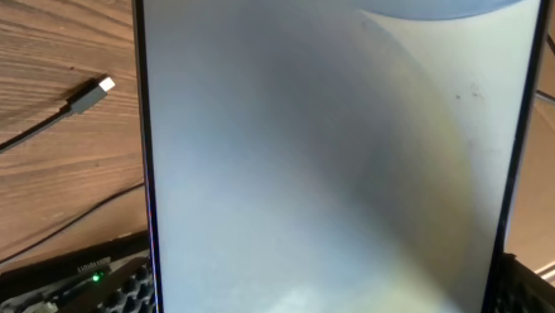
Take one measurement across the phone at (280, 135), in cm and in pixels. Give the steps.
Actual span ≈ 7.5 cm
Endpoints: (143, 135), (524, 135)
Span in pixels = 524 − 143 = 381 px
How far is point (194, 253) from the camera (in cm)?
9.1
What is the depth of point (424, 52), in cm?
7.4
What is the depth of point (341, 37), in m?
0.07
